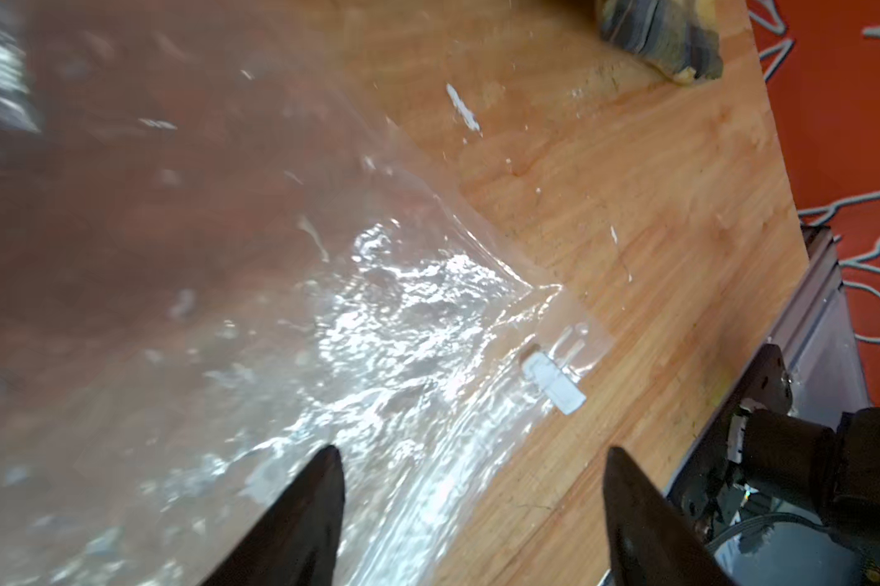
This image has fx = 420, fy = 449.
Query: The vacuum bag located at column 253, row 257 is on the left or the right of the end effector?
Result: Left
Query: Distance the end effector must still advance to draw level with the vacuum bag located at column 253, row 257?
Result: 8.4 centimetres
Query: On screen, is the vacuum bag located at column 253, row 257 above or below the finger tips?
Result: Above
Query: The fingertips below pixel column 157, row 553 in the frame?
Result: No
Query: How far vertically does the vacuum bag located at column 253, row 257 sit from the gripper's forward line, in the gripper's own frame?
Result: Up 0.4 centimetres
